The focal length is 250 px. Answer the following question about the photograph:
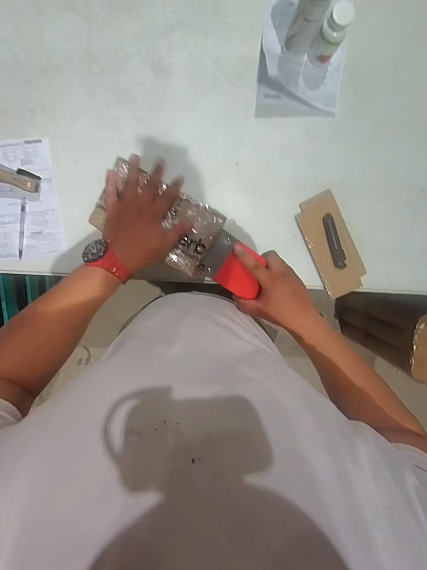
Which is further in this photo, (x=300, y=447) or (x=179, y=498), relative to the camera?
(x=300, y=447)

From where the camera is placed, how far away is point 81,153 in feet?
2.10

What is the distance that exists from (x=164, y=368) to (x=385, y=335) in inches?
48.11

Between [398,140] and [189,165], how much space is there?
22.37 inches

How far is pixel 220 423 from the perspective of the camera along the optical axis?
0.20 meters

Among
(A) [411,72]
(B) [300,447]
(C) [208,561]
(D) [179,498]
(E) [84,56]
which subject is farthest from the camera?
(A) [411,72]

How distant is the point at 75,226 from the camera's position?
66.5 cm

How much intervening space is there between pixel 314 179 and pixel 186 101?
38.8cm

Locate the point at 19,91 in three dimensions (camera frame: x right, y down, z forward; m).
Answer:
(-0.481, -0.479, 0.619)

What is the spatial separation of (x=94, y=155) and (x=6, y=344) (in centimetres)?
52.9

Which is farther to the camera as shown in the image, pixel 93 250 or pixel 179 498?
pixel 93 250

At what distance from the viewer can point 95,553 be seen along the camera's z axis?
0.418ft

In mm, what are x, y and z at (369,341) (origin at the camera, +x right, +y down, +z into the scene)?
(772, 280, 1238)

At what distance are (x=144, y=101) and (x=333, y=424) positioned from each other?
776mm

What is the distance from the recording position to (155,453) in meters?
0.17

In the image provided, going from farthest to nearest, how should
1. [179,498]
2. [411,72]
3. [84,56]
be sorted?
[411,72] > [84,56] > [179,498]

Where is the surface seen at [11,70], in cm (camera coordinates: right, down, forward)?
(-49.4, -52.3, 61.1)

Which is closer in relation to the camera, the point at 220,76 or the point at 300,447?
the point at 300,447

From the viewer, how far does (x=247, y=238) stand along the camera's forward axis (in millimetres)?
668

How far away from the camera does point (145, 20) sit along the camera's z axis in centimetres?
60.9

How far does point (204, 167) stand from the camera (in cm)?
66.3

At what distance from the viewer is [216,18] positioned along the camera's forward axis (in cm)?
62.2

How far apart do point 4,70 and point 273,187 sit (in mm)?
722
